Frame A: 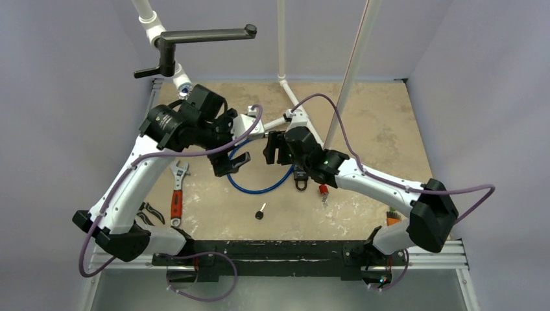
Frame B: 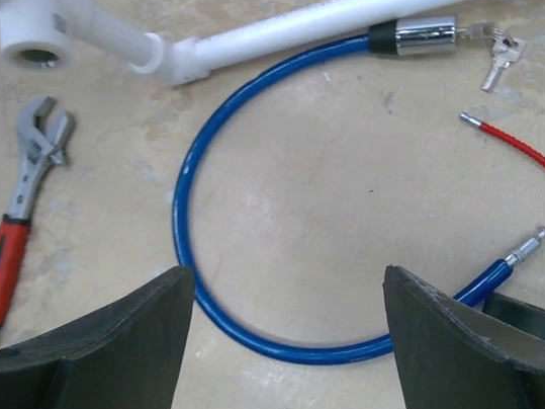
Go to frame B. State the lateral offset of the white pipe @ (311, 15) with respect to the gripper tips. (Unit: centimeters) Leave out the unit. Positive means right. 1.7
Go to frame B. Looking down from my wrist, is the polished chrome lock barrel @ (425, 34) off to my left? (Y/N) N
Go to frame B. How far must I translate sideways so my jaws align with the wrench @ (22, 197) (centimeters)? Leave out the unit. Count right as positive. -26.4
